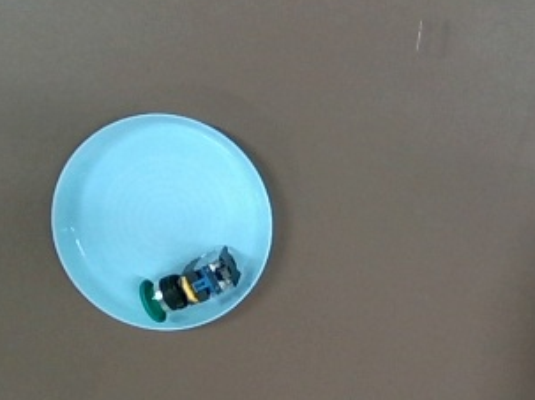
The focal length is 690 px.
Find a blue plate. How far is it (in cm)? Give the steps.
Location: (158, 191)
Endpoints: (52, 222), (271, 222)
Span in the image = 271 - 52 = 219 px
Physical span ≈ 18.6 cm
Distance from the camera = focal length * physical span / span in the image = 690 * 18.6 / 219 = 58.6 cm
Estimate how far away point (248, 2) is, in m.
0.56
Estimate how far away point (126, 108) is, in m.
0.58
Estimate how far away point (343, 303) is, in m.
0.60
